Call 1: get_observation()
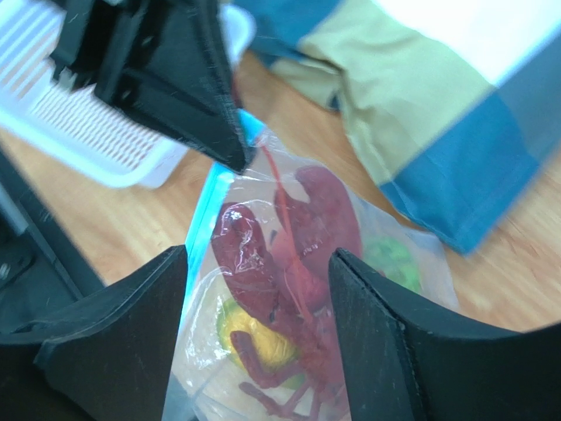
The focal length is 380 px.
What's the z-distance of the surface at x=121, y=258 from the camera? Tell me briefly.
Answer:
The scene depth at the surface at x=121, y=258 is 0.457 meters.
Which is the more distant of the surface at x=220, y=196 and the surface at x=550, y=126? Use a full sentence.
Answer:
Of the surface at x=220, y=196 and the surface at x=550, y=126, the camera is farther from the surface at x=550, y=126.
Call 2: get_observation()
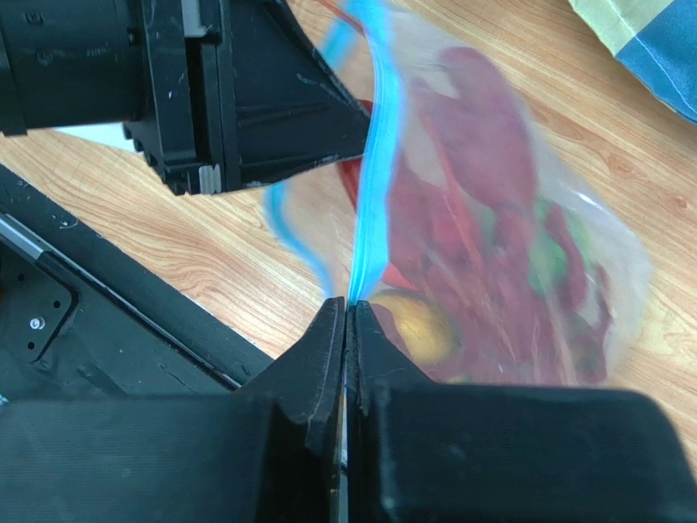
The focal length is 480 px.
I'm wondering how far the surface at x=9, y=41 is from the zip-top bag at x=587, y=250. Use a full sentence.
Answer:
The distance separating the zip-top bag at x=587, y=250 and the surface at x=9, y=41 is roughly 0.342 meters.
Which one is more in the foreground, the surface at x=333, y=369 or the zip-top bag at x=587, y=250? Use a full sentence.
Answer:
In the comparison between the surface at x=333, y=369 and the zip-top bag at x=587, y=250, the closer to the camera is the surface at x=333, y=369.
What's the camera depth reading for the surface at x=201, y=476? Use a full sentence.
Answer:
The surface at x=201, y=476 has a depth from the camera of 0.031 meters.
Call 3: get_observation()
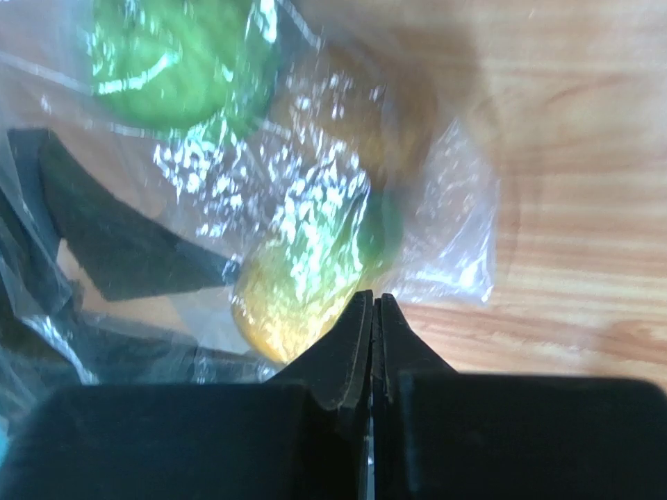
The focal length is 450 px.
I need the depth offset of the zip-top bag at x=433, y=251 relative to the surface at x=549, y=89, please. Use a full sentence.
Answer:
Taking the surface at x=549, y=89 as the reference, the zip-top bag at x=433, y=251 is farther away by 0.054 meters.
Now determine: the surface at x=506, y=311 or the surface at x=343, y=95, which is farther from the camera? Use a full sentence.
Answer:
Out of the surface at x=506, y=311 and the surface at x=343, y=95, the one further from the camera is the surface at x=506, y=311.
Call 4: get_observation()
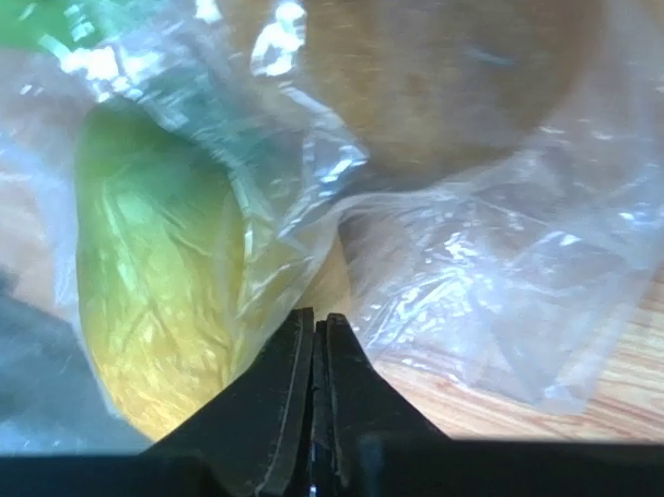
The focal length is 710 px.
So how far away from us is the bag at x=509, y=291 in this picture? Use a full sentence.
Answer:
Relative to the camera, the bag at x=509, y=291 sits at a depth of 0.169 meters.
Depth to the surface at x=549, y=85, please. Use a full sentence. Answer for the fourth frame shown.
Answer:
The estimated depth of the surface at x=549, y=85 from the camera is 0.132 meters.
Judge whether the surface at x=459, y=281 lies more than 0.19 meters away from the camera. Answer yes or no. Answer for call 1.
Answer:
yes
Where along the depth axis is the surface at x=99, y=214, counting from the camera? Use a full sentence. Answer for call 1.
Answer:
The camera sees the surface at x=99, y=214 at a depth of 0.481 meters.
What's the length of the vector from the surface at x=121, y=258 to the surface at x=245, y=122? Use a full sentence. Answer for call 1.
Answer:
The distance from the surface at x=121, y=258 to the surface at x=245, y=122 is 0.330 meters.
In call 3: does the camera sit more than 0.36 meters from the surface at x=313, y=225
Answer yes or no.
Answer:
no
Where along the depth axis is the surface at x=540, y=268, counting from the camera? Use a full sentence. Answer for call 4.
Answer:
The surface at x=540, y=268 appears at a camera distance of 0.160 meters.
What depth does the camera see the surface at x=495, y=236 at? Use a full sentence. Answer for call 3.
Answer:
Seen from the camera, the surface at x=495, y=236 lies at a depth of 0.202 meters.
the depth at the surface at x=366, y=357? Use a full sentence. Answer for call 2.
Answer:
The surface at x=366, y=357 has a depth from the camera of 0.098 meters.
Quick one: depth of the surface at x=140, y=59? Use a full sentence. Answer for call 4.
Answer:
The surface at x=140, y=59 appears at a camera distance of 0.163 meters.
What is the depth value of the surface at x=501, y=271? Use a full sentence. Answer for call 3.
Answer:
In camera coordinates, the surface at x=501, y=271 has a depth of 0.211 meters.
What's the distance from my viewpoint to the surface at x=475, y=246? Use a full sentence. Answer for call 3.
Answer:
The z-distance from the camera to the surface at x=475, y=246 is 0.208 meters.
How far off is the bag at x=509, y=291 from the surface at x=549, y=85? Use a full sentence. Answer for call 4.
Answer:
From the surface at x=549, y=85 to the bag at x=509, y=291 it is 0.055 meters.
